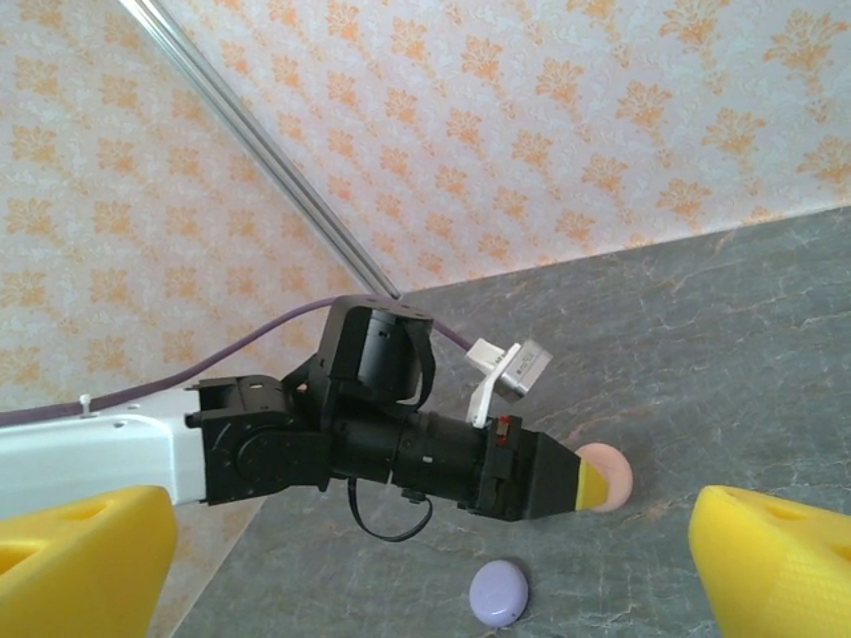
Need the left-right offset of the lilac disc wrt the fingertips. Answer: right 5.2cm
Camera-to-lilac disc range? Answer: 40.6cm
Up or down from the gripper's aim in the wrist cam: how far to the lilac disc? Answer: down 29.9cm
